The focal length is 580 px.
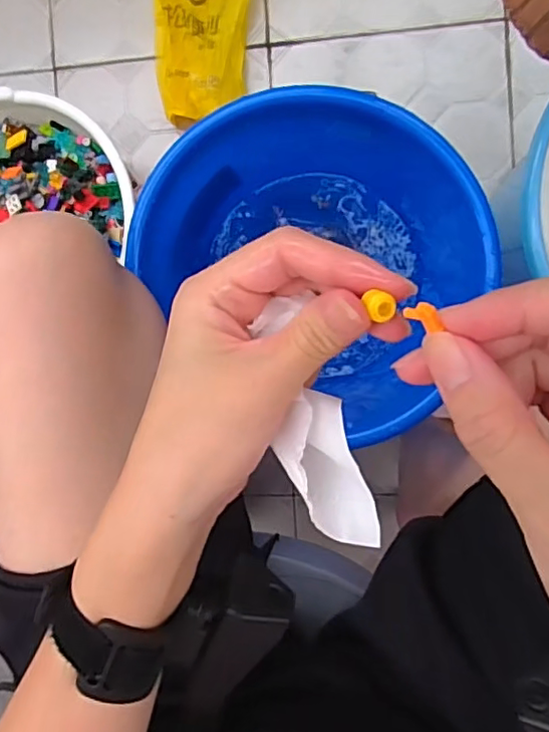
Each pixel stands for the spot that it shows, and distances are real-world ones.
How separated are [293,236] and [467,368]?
74mm

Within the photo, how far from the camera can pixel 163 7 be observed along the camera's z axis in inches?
27.87

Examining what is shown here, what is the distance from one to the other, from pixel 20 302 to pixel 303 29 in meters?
0.590

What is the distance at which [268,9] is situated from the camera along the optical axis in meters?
0.732

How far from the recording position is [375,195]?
65.5 cm

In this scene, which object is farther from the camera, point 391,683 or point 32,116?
point 32,116

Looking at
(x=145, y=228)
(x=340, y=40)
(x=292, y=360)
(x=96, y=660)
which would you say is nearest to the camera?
(x=292, y=360)

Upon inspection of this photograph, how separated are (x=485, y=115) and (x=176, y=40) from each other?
16.38 inches

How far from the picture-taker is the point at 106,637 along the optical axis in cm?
23.8

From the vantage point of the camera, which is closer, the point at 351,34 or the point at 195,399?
the point at 195,399

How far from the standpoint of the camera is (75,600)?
0.241 metres

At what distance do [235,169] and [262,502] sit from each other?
0.441 meters

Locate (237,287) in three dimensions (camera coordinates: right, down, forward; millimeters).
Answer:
(-14, -29, 213)

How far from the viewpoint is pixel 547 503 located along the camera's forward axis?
166mm

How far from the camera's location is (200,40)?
70.0cm

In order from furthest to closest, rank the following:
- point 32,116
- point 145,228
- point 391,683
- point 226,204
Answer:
point 226,204, point 32,116, point 145,228, point 391,683

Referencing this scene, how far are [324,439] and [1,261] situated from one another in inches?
9.66

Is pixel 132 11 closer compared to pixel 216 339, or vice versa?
pixel 216 339

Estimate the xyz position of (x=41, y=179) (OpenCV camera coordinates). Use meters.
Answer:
(-0.231, -0.185, 0.549)

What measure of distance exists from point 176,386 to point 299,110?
0.363 meters

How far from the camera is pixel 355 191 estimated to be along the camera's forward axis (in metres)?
0.670

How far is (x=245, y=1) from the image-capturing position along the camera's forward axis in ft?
2.304

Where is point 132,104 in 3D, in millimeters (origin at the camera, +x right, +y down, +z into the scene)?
(-196, -361, 762)
